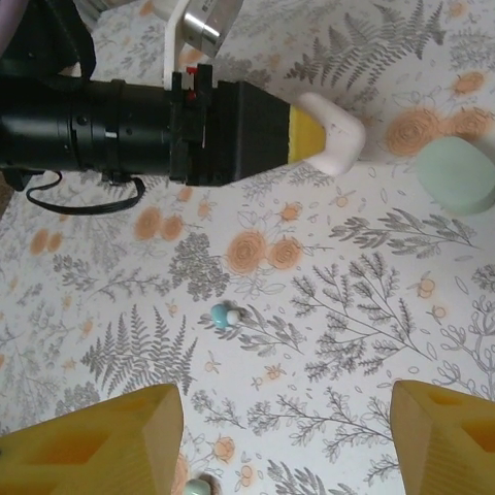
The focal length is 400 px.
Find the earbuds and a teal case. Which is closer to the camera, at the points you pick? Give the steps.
Earbuds: pixel (221, 315), depth ≈ 34.0 cm
Teal case: pixel (455, 176), depth ≈ 26.7 cm
Depths: 26.7 < 34.0
Closer: teal case
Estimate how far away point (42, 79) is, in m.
0.209
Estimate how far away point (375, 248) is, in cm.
30.5
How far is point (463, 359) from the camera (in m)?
0.250
